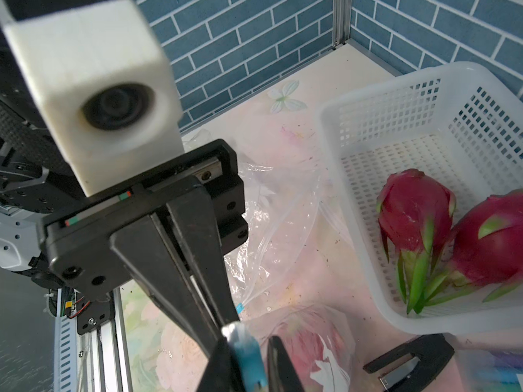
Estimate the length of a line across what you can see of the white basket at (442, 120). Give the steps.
Real span ≈ 35.5 cm
Opposite edges: (431, 67), (516, 326)
Span in the image = √((516 - 431)² + (326 - 67)²) = 273 px
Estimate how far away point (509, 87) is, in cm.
41.2
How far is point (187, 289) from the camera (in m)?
0.107
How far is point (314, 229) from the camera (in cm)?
46.5
